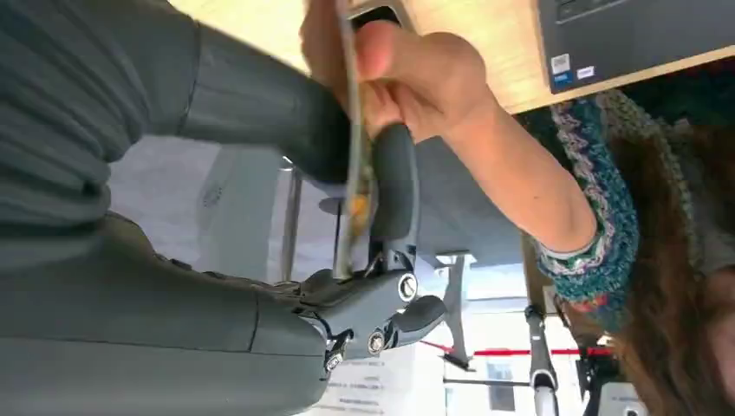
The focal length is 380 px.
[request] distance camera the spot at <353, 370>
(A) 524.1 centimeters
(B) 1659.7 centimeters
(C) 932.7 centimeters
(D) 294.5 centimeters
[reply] A
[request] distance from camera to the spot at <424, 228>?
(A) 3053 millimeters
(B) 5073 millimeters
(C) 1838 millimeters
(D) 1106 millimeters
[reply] A
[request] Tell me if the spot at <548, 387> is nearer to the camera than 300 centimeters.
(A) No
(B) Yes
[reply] B
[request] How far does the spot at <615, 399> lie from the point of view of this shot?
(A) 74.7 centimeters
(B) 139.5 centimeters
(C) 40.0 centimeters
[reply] B
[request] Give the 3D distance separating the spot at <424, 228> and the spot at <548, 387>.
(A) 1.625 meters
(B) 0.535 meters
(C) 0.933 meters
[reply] A
